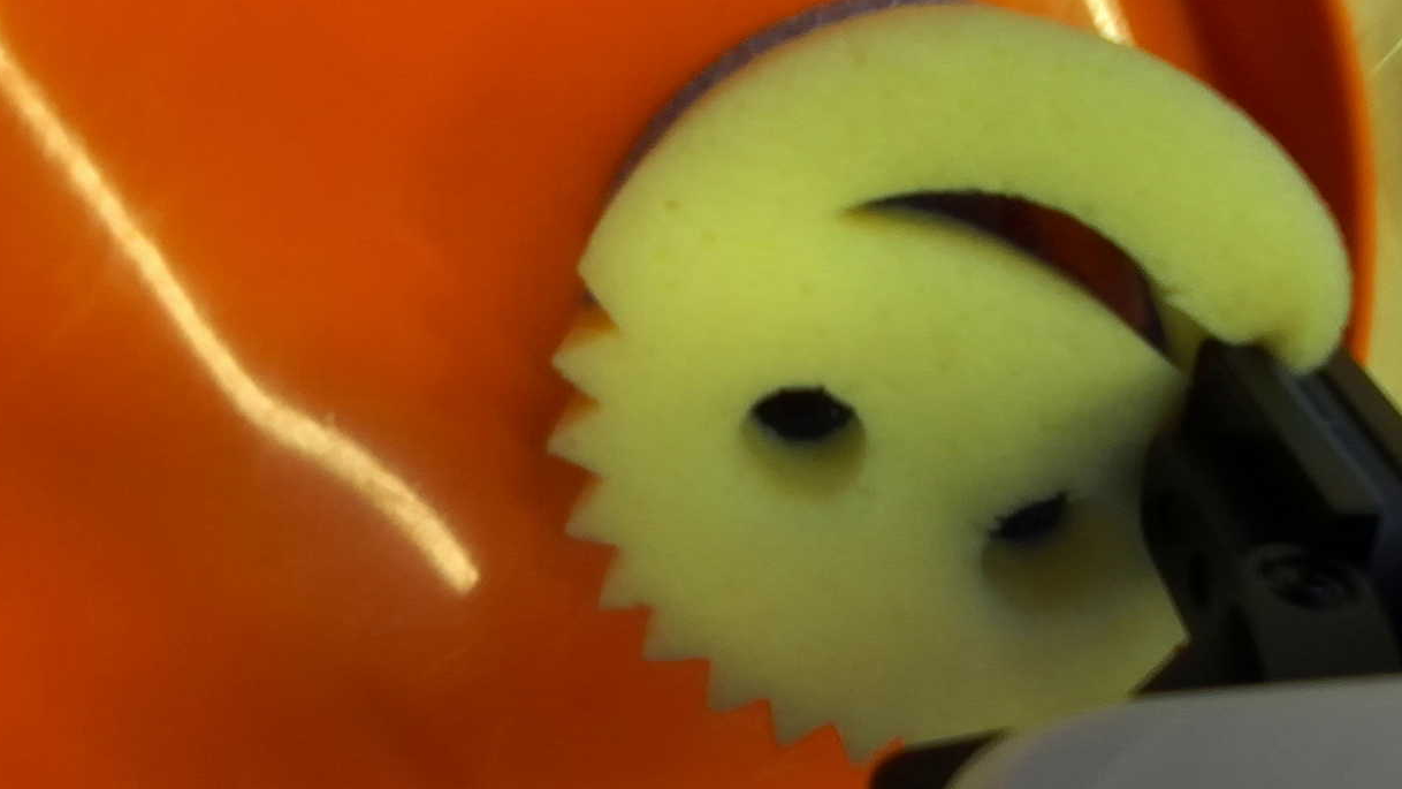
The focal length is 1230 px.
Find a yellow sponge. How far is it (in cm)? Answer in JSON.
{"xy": [916, 340], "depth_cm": 14.6}
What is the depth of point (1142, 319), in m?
0.148
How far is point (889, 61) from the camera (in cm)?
13.1
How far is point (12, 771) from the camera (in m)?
0.193
